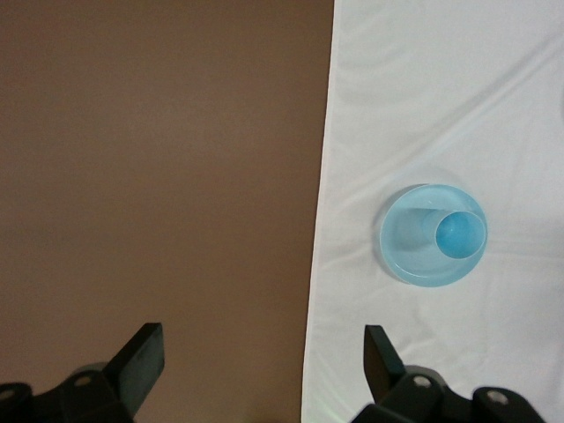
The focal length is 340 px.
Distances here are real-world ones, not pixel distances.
The vector from pixel (385, 178) to pixel (115, 296) has a length of 55 cm.
Measured from the camera, pixel (436, 85) is 56 cm away.
The distance between the lens and pixel (442, 398) is 10 cm.
The distance from the camera to pixel (115, 296) comes out to 65 cm.
Pixel (92, 312) sits 66 cm from the camera.
The range from the camera to pixel (441, 365) is 65 cm.
The camera depth at pixel (285, 256) is 63 cm.
